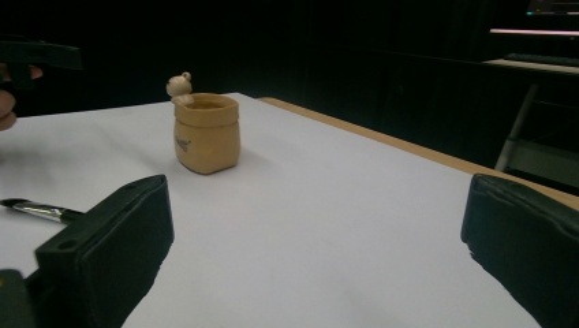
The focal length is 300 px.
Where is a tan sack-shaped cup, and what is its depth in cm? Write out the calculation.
Position in the image: (208, 142)
Endpoints: (175, 133), (239, 133)
Apparent span = 239 - 175 = 64 px
Real span ~ 7.2 cm
Distance = focal length * real span / apparent span = 300 * 7.2 / 64 = 33.8 cm
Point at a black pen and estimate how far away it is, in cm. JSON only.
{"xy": [59, 215], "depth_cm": 24.6}
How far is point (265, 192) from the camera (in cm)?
31.8
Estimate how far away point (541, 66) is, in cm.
106.3
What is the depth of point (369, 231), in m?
0.267
